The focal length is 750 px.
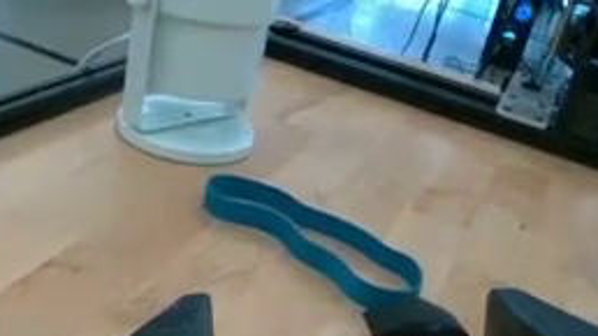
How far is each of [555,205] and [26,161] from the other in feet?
1.343

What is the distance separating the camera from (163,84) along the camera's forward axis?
512mm

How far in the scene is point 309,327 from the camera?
1.272ft

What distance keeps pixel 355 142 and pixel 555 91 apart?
0.309 meters

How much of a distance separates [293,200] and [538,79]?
0.483 m

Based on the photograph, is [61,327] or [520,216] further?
[520,216]

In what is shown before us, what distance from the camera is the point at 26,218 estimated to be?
419 millimetres

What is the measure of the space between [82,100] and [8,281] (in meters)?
0.240

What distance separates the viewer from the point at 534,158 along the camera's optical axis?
707 millimetres

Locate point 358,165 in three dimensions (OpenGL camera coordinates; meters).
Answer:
(0.046, 0.001, -0.593)

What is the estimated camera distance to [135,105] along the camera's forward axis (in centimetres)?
52.4

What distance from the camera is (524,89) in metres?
0.832

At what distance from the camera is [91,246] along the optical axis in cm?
40.8

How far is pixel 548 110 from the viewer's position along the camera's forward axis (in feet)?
2.556

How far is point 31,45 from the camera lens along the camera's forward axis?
9.467 ft

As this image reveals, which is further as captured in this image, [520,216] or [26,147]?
[520,216]

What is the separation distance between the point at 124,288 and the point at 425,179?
0.961 feet

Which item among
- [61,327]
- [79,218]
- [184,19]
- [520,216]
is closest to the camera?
[61,327]

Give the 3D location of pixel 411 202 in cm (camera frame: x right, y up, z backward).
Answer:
(8.2, -2.6, -55.7)

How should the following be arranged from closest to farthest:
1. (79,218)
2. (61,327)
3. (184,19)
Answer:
(61,327), (79,218), (184,19)

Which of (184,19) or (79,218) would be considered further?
(184,19)

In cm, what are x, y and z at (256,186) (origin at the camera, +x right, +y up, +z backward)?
(-2.9, -1.2, -49.0)

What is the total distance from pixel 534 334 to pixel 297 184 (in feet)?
1.472
